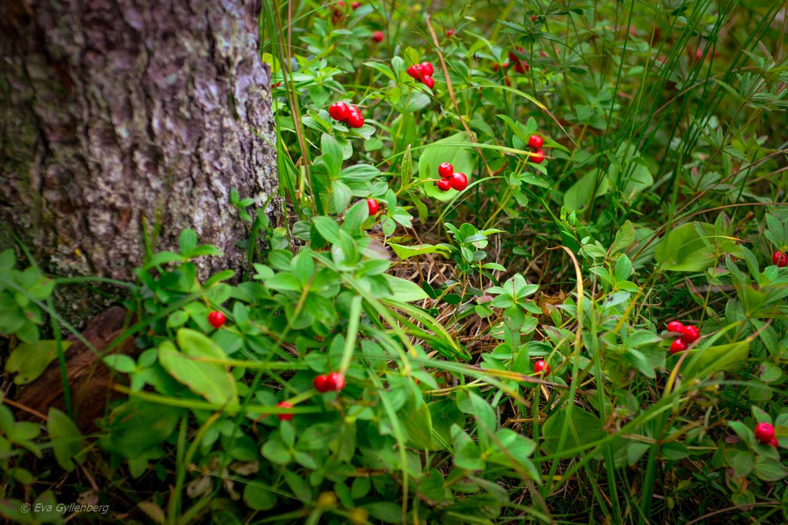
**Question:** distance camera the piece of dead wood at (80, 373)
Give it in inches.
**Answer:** 12.8 inches

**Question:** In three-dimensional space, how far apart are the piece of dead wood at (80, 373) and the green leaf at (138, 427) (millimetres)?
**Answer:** 50 millimetres

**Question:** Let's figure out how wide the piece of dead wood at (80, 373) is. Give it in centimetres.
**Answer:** 3.3 centimetres

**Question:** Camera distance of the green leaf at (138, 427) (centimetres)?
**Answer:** 30.0 centimetres

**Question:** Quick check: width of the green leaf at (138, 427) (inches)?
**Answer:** 1.0 inches

